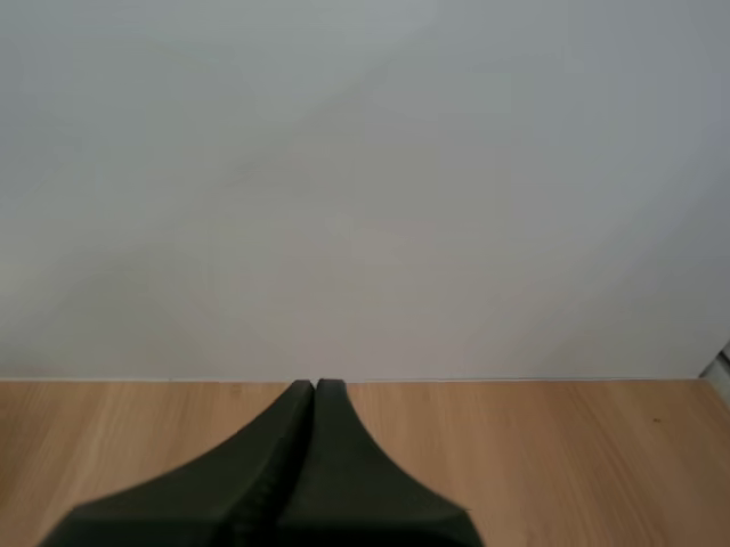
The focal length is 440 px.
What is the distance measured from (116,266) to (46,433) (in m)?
0.205

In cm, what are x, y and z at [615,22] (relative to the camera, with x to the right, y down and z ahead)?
(14.9, -15.4, 26.3)

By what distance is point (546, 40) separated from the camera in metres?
0.268

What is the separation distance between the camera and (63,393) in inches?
18.24

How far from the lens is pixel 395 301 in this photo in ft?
1.351

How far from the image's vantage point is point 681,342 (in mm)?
478

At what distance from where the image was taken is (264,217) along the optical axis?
1.123 ft

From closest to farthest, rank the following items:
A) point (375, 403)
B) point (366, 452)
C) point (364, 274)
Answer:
point (366, 452) → point (364, 274) → point (375, 403)

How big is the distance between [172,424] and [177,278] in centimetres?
16.5

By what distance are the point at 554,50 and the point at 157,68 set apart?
0.245m

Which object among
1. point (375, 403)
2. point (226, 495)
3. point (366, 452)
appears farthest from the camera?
point (375, 403)

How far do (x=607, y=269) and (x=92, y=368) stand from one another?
51.8 cm

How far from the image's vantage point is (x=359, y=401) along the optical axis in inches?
18.85

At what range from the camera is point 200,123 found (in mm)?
291

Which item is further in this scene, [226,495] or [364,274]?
[364,274]

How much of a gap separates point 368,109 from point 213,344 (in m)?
0.278

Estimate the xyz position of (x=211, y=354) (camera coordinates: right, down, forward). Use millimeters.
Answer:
(-160, 79, 450)

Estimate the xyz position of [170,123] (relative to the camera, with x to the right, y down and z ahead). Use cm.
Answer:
(-13.0, -10.2, 29.0)

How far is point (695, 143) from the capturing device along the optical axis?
0.319 meters

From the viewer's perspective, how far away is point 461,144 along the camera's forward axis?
0.311 meters

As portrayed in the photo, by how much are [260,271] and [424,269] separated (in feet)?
0.466

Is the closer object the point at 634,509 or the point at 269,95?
the point at 269,95

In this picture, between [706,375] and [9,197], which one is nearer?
[9,197]
